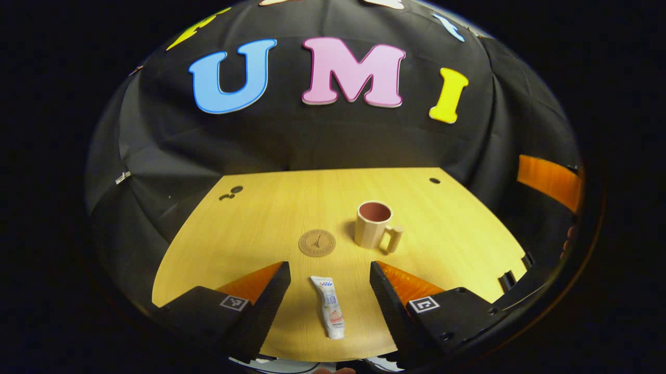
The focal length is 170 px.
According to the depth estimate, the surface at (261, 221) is four hundred thirty-five millimetres from the camera.
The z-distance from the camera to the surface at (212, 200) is five hundred three millimetres.
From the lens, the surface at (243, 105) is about four hundred thirty-eight millimetres away.
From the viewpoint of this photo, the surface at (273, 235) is three hundred ninety-two millimetres away.
